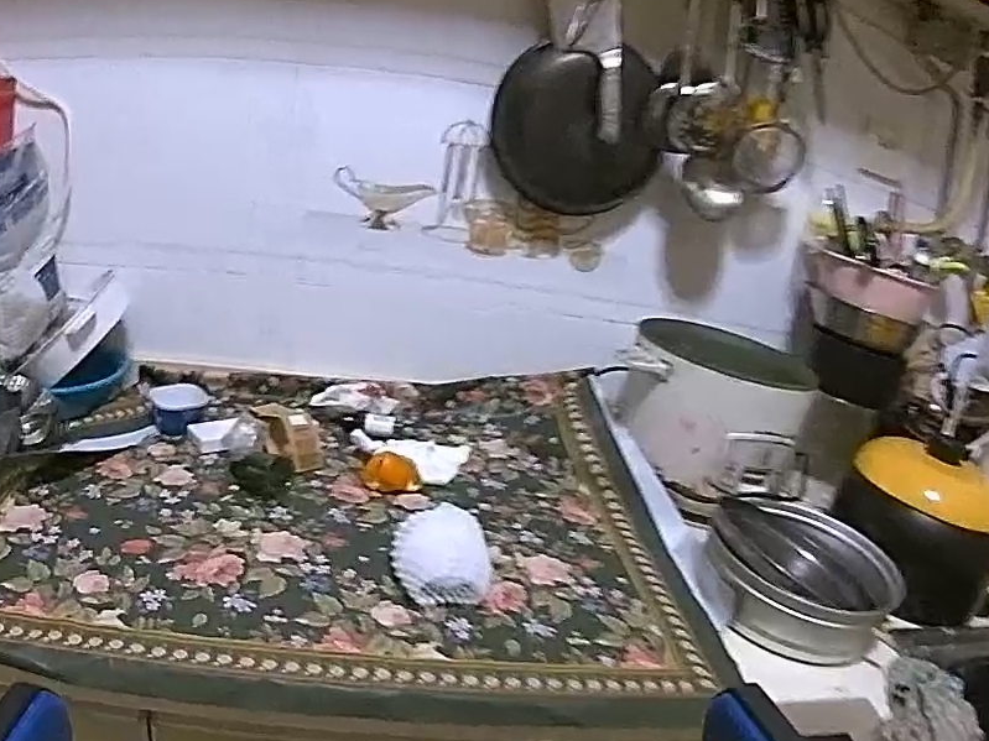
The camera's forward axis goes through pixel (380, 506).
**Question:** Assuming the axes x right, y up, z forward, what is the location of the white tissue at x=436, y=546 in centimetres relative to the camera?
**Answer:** (4.4, -6.1, 65.8)

